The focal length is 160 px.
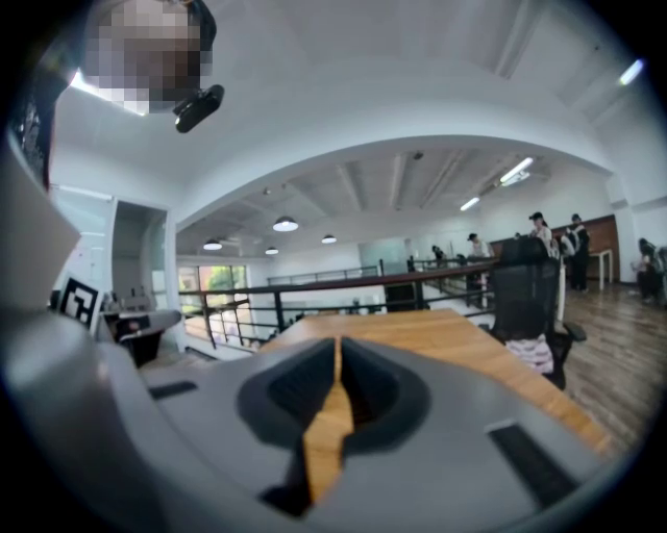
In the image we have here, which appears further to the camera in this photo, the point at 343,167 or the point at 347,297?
the point at 347,297

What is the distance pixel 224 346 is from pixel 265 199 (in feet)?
14.039

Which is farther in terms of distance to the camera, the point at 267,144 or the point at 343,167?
the point at 343,167

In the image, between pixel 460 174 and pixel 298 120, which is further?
pixel 460 174

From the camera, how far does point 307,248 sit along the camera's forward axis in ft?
22.962

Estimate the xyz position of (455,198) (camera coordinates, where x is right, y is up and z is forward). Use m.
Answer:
(4.714, 2.556, 5.129)

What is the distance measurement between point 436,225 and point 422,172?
2.566 metres

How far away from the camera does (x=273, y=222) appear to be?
6.290 m

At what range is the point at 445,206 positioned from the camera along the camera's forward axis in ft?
17.911

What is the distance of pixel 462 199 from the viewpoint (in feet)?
16.287

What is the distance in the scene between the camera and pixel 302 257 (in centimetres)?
704.2

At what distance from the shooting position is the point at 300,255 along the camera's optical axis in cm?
706.5

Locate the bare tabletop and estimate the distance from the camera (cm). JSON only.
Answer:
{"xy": [416, 333], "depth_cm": 63.5}

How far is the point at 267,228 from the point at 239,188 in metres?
5.399

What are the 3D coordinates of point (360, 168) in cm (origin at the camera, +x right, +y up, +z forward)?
(59.5, 251.5, 379.3)

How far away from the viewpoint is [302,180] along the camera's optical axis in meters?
4.036

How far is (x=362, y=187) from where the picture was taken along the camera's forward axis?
15.890 feet

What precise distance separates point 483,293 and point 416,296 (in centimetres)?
61.1
